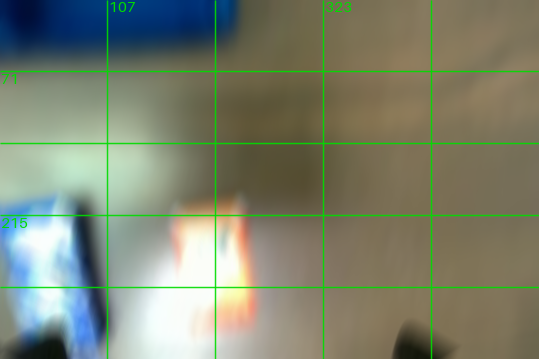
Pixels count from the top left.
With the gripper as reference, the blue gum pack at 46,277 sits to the left.
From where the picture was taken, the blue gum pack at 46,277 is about 0.181 m away.
